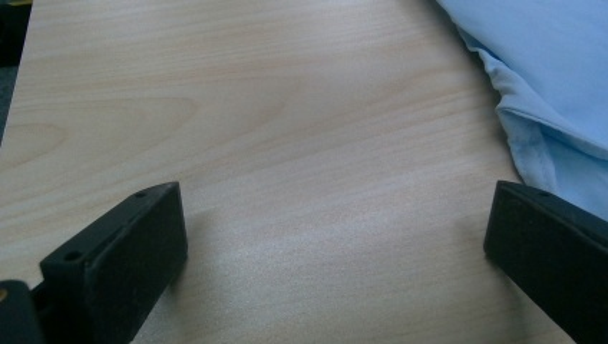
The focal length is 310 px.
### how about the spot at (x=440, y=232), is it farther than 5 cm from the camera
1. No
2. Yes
2. Yes

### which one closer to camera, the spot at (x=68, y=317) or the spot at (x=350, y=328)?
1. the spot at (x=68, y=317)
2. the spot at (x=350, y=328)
1. the spot at (x=68, y=317)

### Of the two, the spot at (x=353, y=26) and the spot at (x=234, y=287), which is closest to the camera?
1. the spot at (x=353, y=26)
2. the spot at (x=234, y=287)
2. the spot at (x=234, y=287)

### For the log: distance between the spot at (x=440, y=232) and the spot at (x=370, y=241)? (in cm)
2.3 cm.

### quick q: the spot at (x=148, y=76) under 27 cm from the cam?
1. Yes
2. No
1. Yes

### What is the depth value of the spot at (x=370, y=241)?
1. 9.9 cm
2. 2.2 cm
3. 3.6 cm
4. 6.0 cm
1. 9.9 cm

